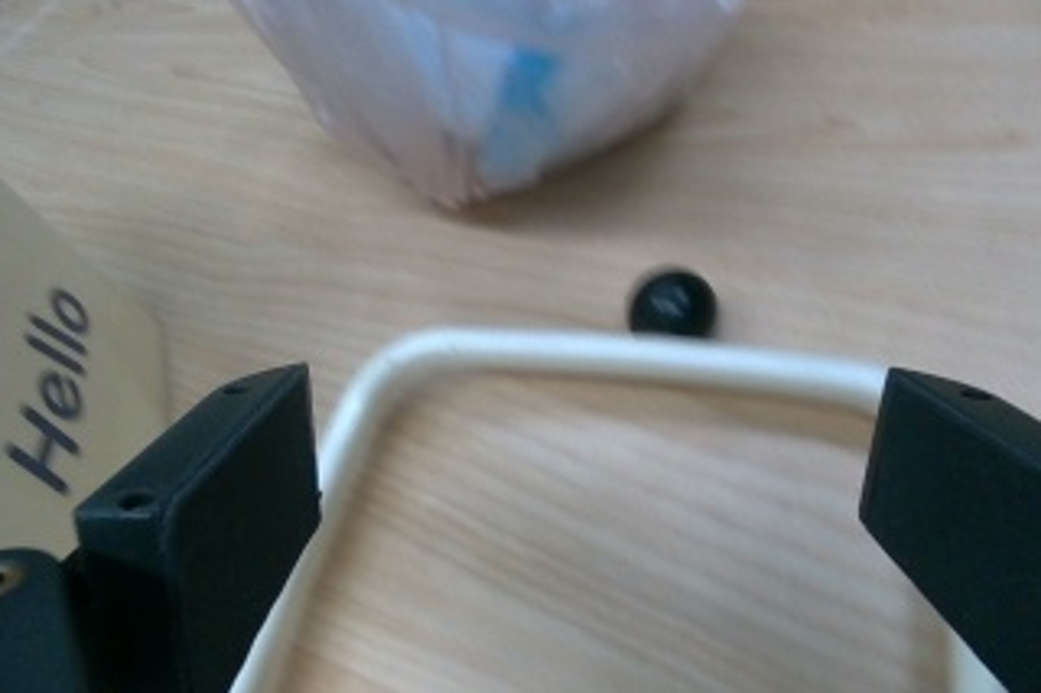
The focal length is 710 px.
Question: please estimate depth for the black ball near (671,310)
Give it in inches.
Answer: about 7.4 inches

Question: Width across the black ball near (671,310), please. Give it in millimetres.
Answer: about 22 millimetres

